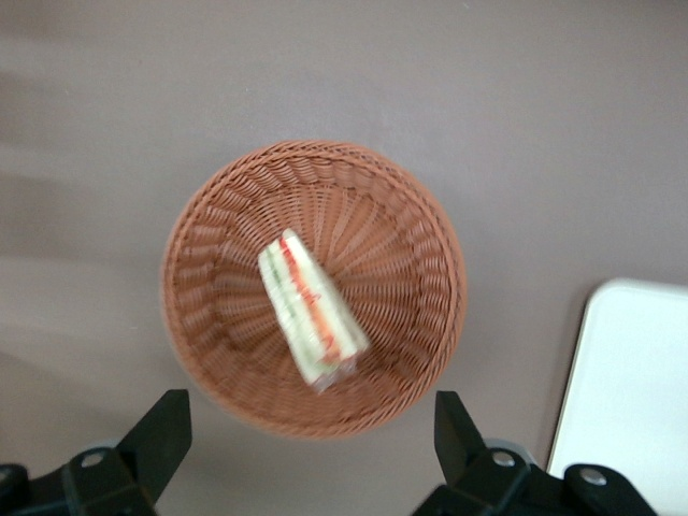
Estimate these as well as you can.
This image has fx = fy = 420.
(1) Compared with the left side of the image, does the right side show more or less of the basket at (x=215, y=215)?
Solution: less
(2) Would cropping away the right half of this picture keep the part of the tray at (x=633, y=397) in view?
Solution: no
